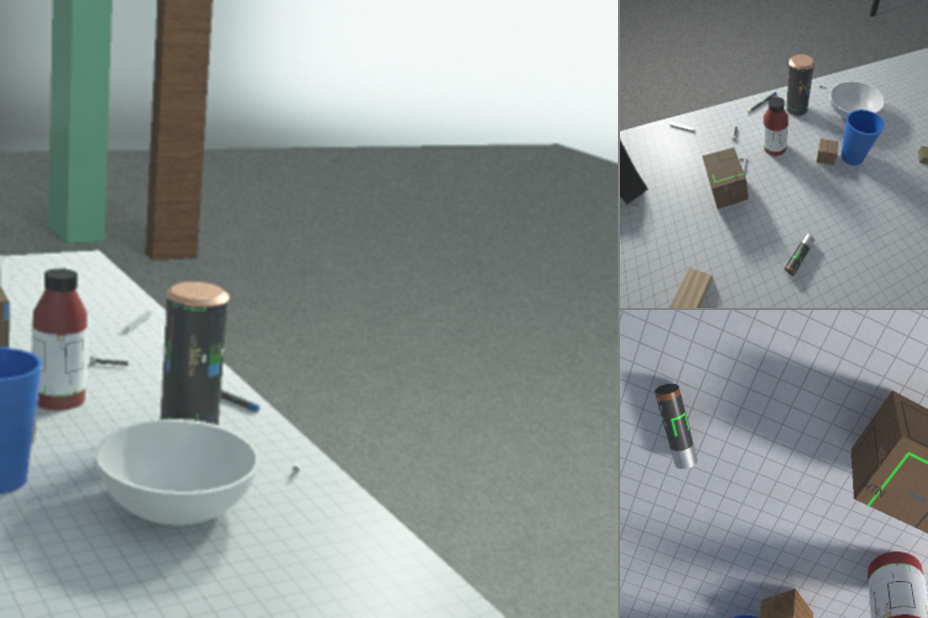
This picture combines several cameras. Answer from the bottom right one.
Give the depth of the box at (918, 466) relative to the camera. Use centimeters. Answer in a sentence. The estimated depth of the box at (918, 466) from the camera is 39 centimeters.
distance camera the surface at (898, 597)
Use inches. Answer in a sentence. The z-distance from the camera to the surface at (898, 597) is 18 inches.
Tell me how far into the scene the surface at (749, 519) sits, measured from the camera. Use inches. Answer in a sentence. From where the picture was taken, the surface at (749, 519) is about 20 inches away.
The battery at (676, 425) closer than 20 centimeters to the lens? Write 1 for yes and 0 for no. 0
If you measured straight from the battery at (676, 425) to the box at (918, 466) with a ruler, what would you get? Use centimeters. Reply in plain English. Straight-line distance, the battery at (676, 425) to the box at (918, 466): 18 centimeters.
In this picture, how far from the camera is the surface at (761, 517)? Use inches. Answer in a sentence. Relative to the camera, the surface at (761, 517) sits at a depth of 20 inches.
